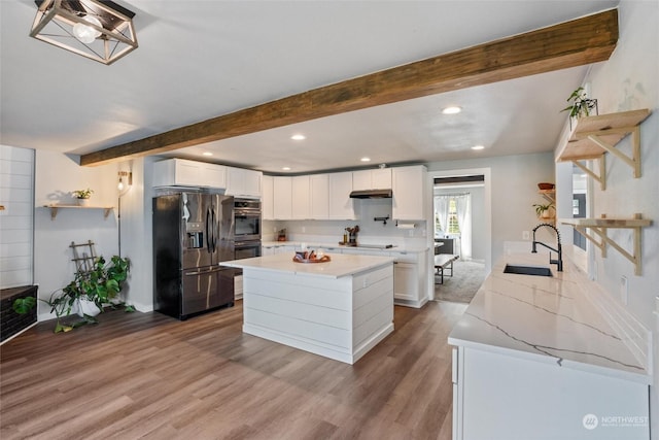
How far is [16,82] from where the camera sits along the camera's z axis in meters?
2.13

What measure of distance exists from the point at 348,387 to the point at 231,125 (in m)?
2.38

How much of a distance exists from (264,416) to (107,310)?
3.76 meters

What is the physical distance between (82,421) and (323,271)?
1.96 metres

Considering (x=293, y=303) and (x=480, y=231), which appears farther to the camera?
(x=480, y=231)

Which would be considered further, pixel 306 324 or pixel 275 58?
pixel 306 324

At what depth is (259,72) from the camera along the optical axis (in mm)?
1988

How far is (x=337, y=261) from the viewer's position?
140 inches

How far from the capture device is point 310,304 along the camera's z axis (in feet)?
10.5

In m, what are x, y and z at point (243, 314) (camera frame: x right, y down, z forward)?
(-1.10, 1.22, 4.05)

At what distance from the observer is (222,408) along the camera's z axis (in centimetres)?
225

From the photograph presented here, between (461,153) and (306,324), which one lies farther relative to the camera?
(461,153)

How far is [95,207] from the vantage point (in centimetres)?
445

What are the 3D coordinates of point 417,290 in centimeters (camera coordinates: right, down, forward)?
(132, 105, 474)

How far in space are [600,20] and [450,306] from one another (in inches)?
163

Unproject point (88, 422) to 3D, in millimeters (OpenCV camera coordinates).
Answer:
(-1604, 1347, 2096)

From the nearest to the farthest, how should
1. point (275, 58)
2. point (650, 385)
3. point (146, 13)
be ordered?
point (650, 385) < point (146, 13) < point (275, 58)

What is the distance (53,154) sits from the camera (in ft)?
14.2

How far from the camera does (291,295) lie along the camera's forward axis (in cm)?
334

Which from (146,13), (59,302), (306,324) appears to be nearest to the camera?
(146,13)

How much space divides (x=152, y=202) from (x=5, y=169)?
1681 millimetres

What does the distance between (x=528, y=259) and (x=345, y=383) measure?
218cm

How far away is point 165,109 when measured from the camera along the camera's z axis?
2646 mm
